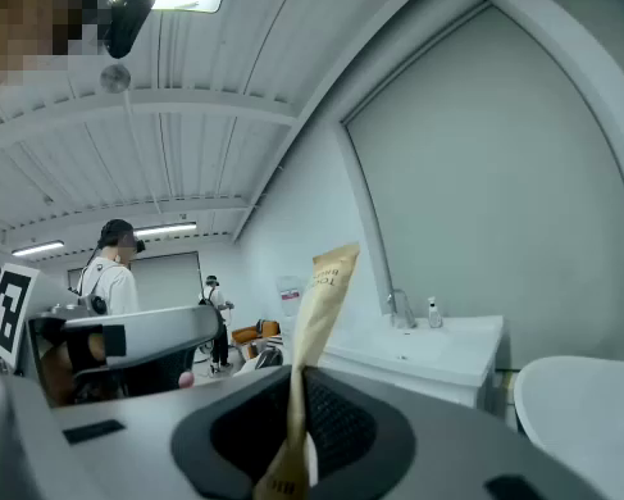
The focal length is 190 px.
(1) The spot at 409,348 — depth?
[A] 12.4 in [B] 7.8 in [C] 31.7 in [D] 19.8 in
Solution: [C]
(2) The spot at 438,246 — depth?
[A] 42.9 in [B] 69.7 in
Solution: [A]
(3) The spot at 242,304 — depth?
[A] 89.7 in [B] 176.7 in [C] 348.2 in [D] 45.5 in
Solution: [B]
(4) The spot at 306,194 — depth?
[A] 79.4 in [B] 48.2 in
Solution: [A]
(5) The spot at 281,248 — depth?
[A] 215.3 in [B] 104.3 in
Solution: [B]
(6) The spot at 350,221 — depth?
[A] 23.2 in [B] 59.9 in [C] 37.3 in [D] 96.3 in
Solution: [B]
